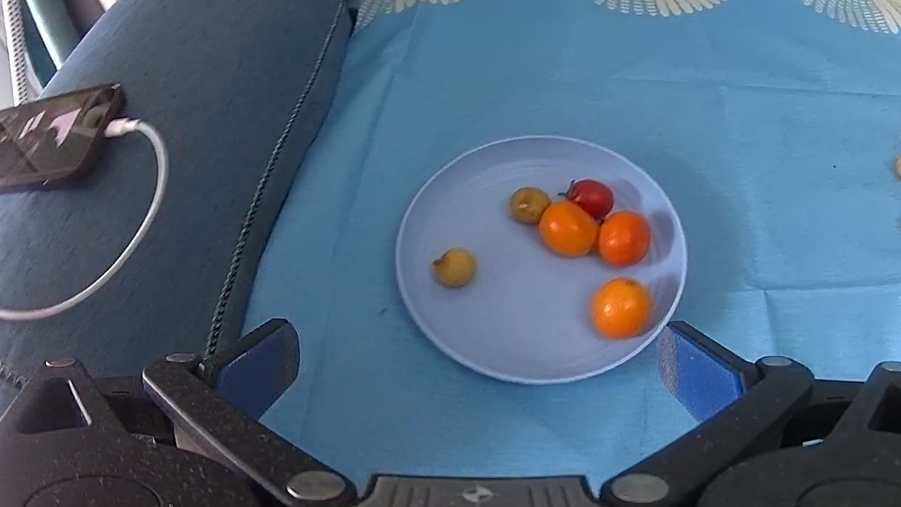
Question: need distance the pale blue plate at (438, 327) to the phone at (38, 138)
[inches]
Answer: about 11.7 inches

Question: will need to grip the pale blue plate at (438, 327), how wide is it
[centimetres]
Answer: about 19.9 centimetres

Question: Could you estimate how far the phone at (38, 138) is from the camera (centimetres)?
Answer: about 27.0 centimetres

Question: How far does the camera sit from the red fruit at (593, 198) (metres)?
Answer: about 0.391 metres

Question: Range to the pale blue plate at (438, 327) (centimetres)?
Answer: about 34.8 centimetres

